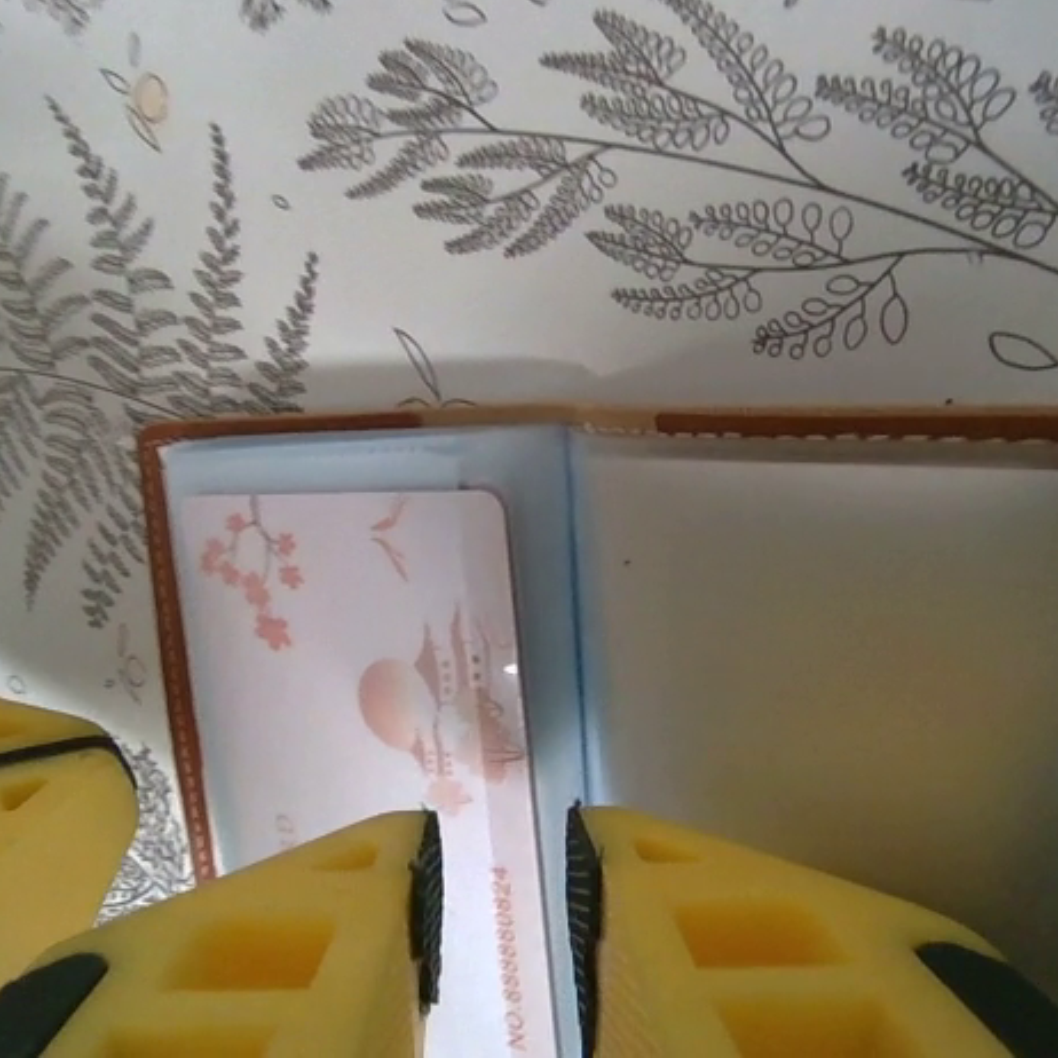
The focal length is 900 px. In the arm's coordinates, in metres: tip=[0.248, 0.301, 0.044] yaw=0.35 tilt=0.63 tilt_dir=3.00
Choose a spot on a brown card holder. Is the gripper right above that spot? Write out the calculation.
Brown card holder: pixel (880, 646)
Spot straight below the gripper: (619, 751)
Offset right in the picture ≈ 0.030 m
Offset up in the picture ≈ 0.019 m
Picture right, in the arm's axes = (cos(yaw), sin(yaw)) = (cos(0.35), sin(0.35)) = (0.939, 0.343)
Picture up, in the arm's axes = (-sin(yaw), cos(yaw)) = (-0.343, 0.939)
Move = offset right * picture right + offset up * picture up = 0.030 * (0.939, 0.343) + 0.019 * (-0.343, 0.939) = (0.022, 0.028) m
Goal = tip + move = (0.248, 0.301) + (0.022, 0.028) = (0.270, 0.329) m
Distance to move = sqrt(0.022^2 + 0.028^2) = 0.036 m
Lined up (within 0.02 m)? 0.036 >= 0.02, so no
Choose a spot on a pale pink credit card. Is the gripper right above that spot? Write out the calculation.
Pale pink credit card: pixel (351, 646)
Spot straight below the gripper: (619, 751)
Offset right in the picture ≈ -0.042 m
Offset up in the picture ≈ 0.009 m
Picture right, in the arm's axes = (cos(yaw), sin(yaw)) = (cos(0.35), sin(0.35)) = (0.939, 0.343)
Picture up, in the arm's axes = (-sin(yaw), cos(yaw)) = (-0.343, 0.939)
Move = offset right * picture right + offset up * picture up = -0.042 * (0.939, 0.343) + 0.009 * (-0.343, 0.939) = (-0.043, -0.006) m
Goal = tip + move = (0.248, 0.301) + (-0.043, -0.006) = (0.205, 0.295) m
Distance to move = sqrt((-0.043)^2 + (-0.006)^2) = 0.043 m
Lined up (within 0.02 m)? 0.043 >= 0.02, so no
